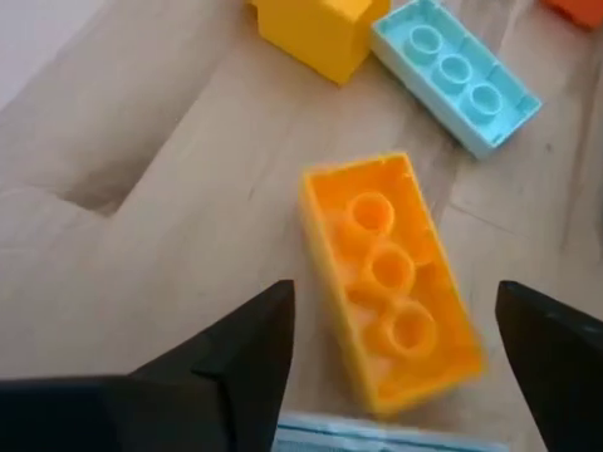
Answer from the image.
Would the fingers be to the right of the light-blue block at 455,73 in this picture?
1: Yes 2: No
2
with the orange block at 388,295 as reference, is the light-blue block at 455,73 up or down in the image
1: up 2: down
1
